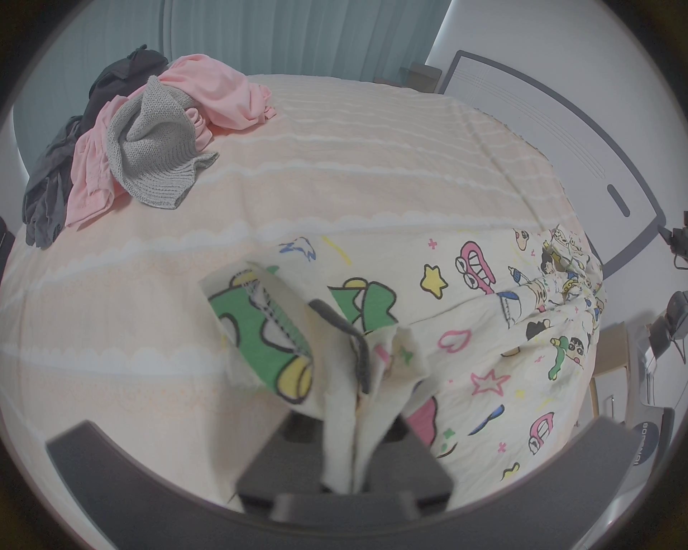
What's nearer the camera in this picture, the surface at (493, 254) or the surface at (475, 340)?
surface at (475, 340)

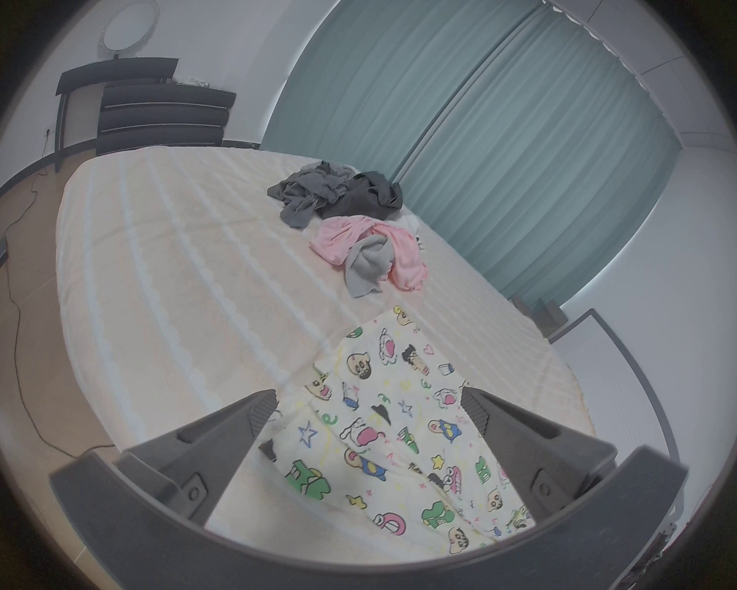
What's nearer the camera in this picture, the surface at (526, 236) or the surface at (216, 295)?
surface at (216, 295)

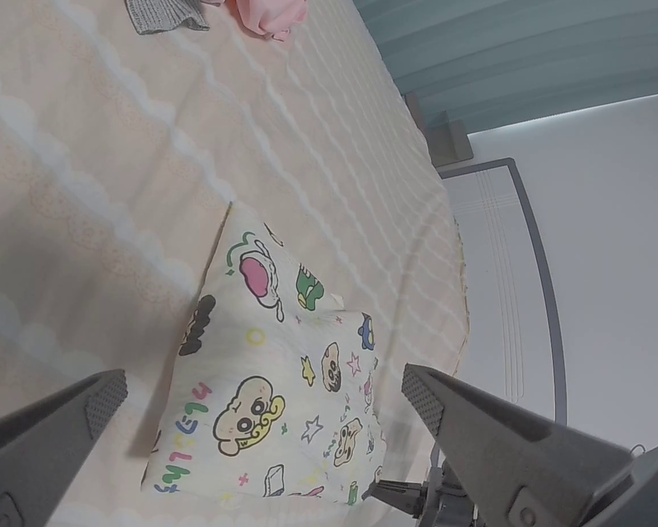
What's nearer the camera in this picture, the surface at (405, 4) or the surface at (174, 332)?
surface at (174, 332)

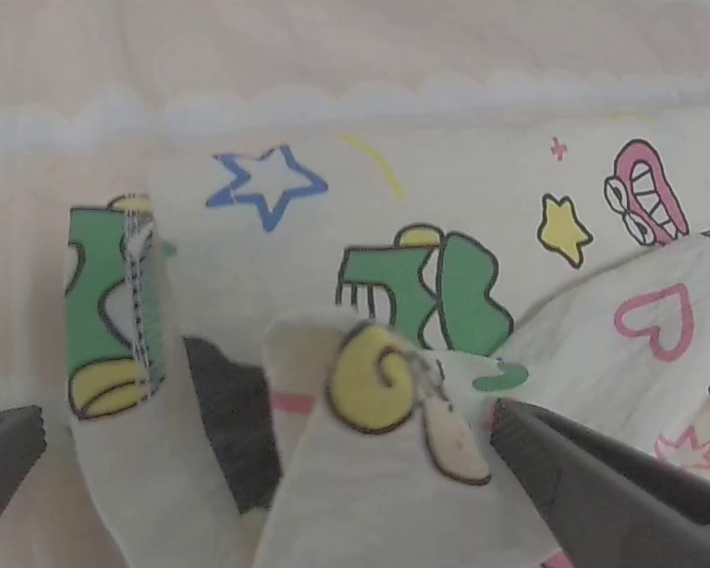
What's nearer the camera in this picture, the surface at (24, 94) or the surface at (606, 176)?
surface at (24, 94)

